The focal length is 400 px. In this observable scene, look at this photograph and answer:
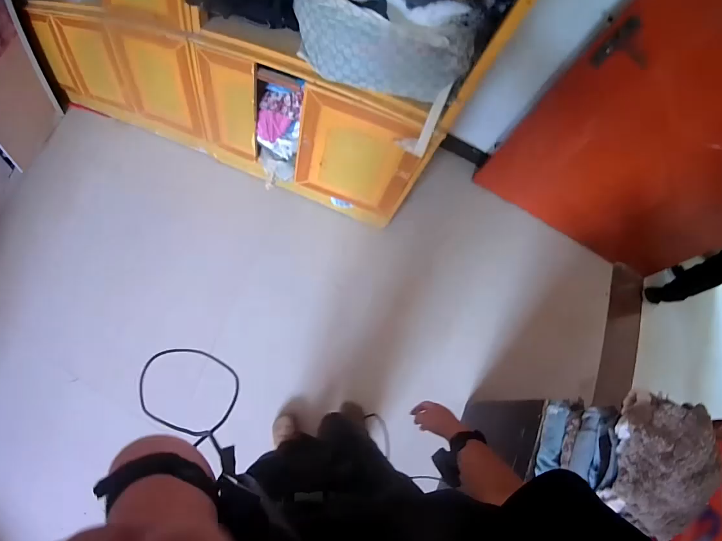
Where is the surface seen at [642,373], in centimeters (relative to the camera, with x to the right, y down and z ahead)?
(141.2, 52.4, 158.9)

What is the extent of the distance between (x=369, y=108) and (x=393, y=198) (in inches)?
15.69

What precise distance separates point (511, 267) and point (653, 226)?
28.92 inches

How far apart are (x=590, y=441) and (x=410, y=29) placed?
1031mm

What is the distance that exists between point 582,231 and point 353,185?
1.14m

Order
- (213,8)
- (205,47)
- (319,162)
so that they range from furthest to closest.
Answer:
(319,162), (205,47), (213,8)

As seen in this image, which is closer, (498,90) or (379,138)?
(379,138)

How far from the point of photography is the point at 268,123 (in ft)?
4.05

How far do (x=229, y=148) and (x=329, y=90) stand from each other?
0.60 m

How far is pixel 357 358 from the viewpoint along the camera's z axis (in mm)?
1543

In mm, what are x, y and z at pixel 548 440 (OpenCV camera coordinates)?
(467, 435, 859)

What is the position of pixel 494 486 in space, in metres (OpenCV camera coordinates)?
(0.167, 0.281, 0.437)

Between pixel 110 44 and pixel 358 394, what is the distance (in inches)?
63.15

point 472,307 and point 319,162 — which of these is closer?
point 319,162

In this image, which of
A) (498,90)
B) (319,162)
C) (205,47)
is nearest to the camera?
(205,47)

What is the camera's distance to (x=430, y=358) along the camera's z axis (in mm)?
1590

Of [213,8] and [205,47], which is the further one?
[205,47]

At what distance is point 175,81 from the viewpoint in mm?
1144

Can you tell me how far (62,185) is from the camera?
1345 mm

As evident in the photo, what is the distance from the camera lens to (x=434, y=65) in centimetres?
84.0

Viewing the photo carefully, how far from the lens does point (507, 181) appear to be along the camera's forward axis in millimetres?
1643

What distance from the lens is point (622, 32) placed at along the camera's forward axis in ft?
2.65

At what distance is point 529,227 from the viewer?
68.55 inches
